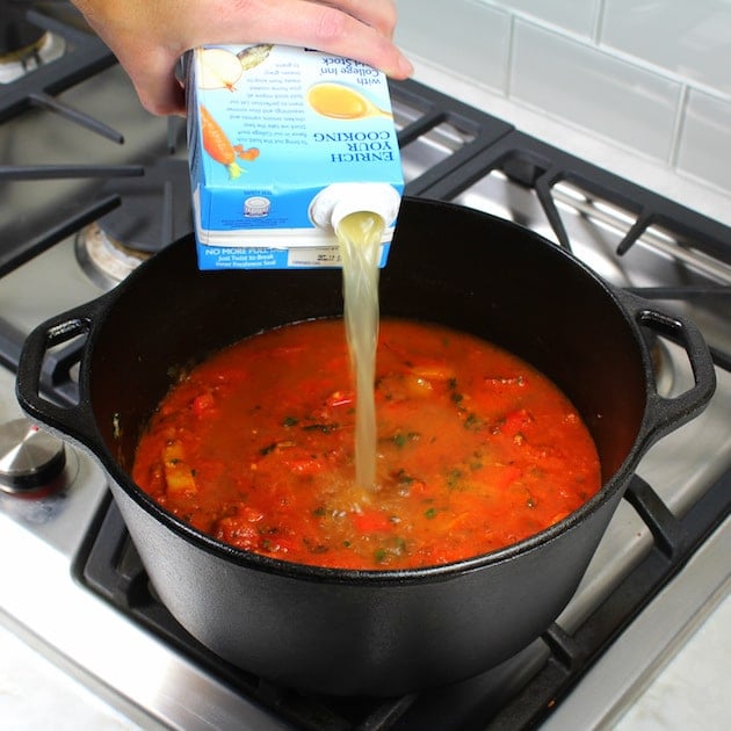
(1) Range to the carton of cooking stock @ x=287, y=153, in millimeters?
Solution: About 800 millimeters
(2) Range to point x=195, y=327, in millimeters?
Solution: About 979 millimeters
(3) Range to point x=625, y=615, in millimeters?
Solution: About 872 millimeters
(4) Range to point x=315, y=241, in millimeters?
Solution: About 820 millimeters
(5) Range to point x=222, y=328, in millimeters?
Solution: About 1000 millimeters
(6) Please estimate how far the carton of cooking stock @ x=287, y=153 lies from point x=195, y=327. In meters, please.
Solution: About 0.202 meters
